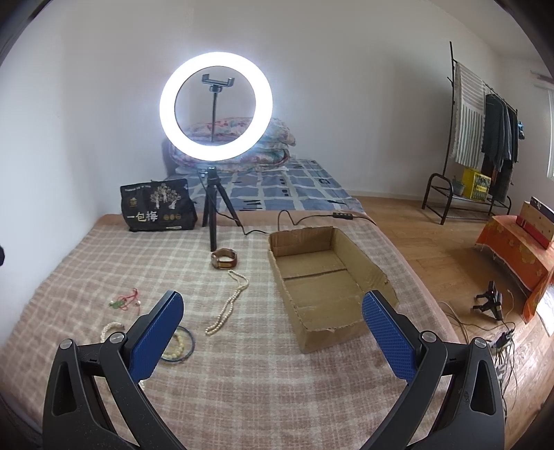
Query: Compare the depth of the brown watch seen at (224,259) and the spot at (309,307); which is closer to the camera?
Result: the spot at (309,307)
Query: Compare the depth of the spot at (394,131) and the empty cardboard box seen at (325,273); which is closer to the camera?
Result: the empty cardboard box seen at (325,273)
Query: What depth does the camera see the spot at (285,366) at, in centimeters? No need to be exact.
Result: 26 cm
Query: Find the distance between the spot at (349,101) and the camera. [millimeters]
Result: 1440 mm
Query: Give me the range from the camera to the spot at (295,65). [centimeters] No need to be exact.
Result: 130 cm
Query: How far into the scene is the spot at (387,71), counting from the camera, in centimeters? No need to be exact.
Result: 126 cm
